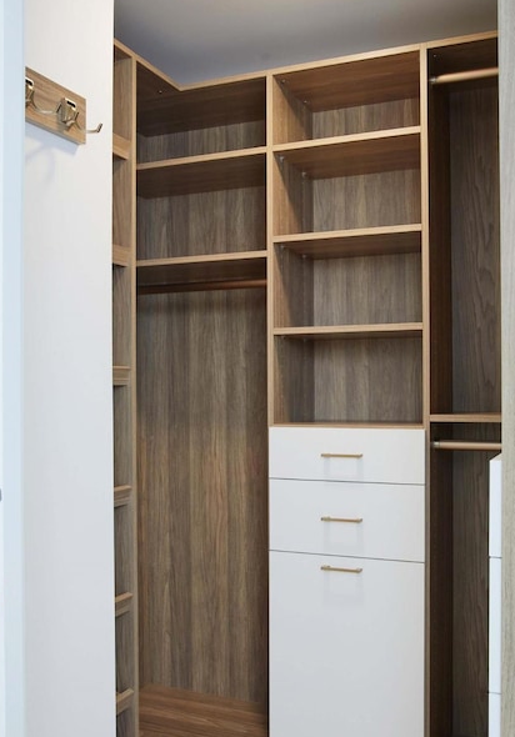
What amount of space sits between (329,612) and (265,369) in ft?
3.24

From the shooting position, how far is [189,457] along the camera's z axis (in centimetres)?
319

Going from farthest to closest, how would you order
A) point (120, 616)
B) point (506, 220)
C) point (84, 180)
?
point (120, 616)
point (84, 180)
point (506, 220)

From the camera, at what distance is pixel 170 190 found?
318 cm

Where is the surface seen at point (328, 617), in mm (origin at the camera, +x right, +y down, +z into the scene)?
(230, 812, 2483)

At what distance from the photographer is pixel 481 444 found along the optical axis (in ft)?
7.64

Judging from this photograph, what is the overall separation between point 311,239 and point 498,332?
2.46 feet

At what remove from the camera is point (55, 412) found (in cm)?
181

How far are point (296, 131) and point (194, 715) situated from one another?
219 centimetres

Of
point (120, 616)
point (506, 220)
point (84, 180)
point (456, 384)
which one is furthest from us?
point (456, 384)

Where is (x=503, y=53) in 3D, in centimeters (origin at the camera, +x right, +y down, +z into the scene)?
(37, -47, 118)

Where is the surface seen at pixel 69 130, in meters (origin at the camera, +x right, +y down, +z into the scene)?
(-0.44, -0.56, 1.88)

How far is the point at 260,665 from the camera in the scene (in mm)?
3013

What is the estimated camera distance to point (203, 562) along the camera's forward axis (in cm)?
315

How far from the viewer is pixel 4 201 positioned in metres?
1.06

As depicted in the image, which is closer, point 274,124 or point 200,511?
point 274,124

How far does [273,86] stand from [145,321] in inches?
43.4

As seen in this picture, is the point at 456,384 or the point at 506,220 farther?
the point at 456,384

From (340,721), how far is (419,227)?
5.25ft

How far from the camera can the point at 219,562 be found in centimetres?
312

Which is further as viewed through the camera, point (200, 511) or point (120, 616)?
point (200, 511)

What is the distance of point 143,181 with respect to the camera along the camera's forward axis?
2997 millimetres

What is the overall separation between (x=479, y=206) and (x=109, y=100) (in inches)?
54.5
